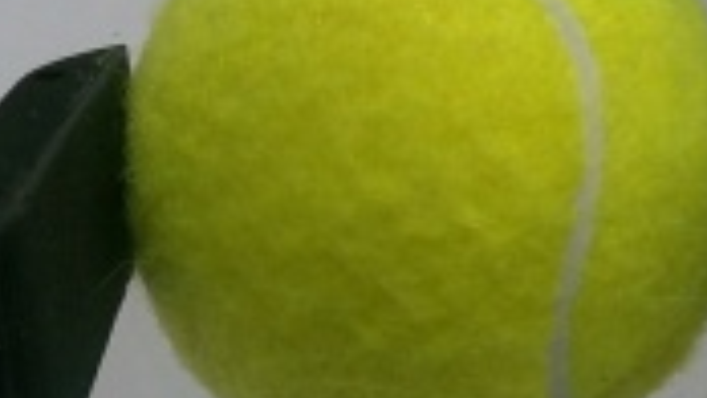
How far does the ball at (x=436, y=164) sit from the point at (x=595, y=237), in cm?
Roughly 1.7 centimeters

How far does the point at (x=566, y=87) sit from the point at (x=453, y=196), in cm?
Roughly 1.5 centimeters

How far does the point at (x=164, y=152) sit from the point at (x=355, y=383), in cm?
Roughly 3.1 centimeters

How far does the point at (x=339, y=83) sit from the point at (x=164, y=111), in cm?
Roughly 2.2 centimeters

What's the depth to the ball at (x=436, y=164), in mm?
Roughly 80 millimeters

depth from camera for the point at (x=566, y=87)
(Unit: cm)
Roughly 8.0 centimeters

